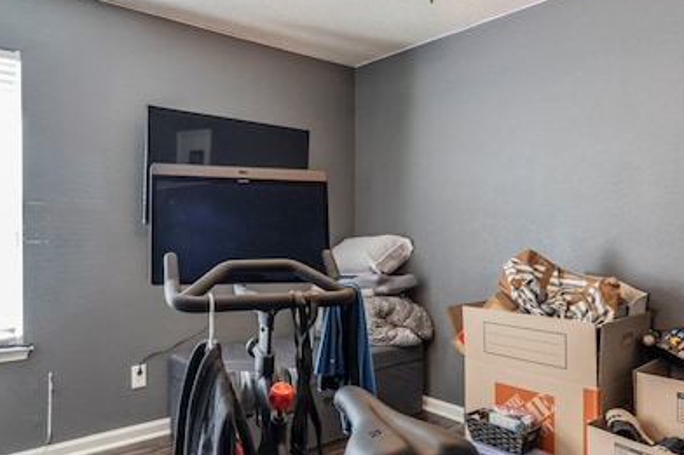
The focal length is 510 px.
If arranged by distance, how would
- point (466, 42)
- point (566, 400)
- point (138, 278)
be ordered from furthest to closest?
point (466, 42) > point (138, 278) > point (566, 400)

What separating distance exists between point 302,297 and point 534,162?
217cm

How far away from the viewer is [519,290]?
2.44 meters

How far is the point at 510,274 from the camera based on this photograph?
250 centimetres

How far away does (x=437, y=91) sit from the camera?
3.34 metres

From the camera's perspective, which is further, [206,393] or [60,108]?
[60,108]

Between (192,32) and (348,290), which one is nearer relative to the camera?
(348,290)

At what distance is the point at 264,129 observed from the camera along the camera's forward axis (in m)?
3.15

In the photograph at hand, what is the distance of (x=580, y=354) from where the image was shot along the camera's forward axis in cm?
215

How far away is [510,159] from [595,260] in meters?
0.70

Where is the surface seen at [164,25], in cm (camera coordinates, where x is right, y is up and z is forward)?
(-100, 113, 281)

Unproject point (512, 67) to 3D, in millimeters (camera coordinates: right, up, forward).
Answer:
(928, 889, 2991)

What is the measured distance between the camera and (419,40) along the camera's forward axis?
3.37 meters

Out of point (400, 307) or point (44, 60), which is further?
point (400, 307)

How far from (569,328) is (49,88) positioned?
8.53ft

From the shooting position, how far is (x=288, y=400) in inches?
41.7

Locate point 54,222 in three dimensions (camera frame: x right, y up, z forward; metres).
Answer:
(-1.42, 0.03, 2.38)

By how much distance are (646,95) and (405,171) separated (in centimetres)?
138

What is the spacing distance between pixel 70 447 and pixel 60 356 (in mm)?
464

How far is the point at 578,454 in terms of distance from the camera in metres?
2.17

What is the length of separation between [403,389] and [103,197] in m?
2.05

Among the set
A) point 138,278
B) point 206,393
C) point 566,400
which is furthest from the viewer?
point 138,278

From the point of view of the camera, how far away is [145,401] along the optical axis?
2.69 m
